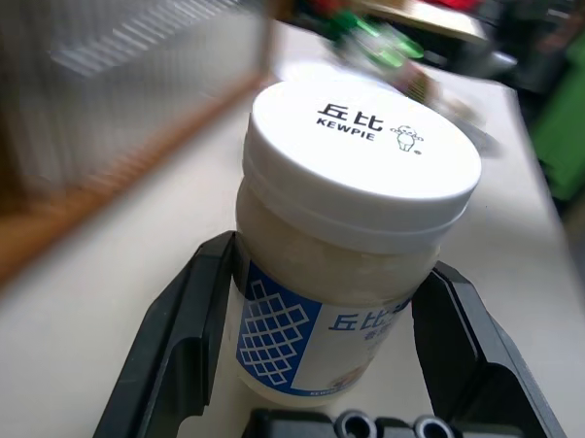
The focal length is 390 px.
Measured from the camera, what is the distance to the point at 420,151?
80 mm

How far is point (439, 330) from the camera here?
0.087 metres

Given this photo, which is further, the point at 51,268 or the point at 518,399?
the point at 51,268

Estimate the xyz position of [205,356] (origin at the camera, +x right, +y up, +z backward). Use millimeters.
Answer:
(-16, -26, -72)

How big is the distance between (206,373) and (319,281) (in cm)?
2.9

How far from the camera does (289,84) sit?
0.096 meters

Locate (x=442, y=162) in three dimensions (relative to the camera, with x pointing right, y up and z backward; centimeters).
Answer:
(3.1, 1.2, -7.8)

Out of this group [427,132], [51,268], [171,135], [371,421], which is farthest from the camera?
[171,135]

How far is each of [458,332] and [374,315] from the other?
18 mm

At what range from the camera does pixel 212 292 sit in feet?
0.263

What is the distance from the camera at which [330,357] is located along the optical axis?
99mm

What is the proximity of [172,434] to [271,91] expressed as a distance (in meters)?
0.075

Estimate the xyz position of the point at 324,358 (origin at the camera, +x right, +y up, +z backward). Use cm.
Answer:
(0.8, -3.7, -10.0)

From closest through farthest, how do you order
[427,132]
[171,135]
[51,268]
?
1. [427,132]
2. [51,268]
3. [171,135]

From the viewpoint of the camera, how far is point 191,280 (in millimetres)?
82

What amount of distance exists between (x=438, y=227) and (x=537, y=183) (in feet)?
1.156

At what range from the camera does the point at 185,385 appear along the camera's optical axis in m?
0.073

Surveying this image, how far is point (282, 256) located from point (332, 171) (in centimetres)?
2.3

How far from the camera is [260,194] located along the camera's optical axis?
0.078 metres

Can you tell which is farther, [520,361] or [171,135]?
[171,135]

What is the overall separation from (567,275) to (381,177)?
25.5 centimetres

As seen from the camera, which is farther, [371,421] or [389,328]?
[389,328]

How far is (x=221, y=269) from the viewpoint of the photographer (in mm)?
89
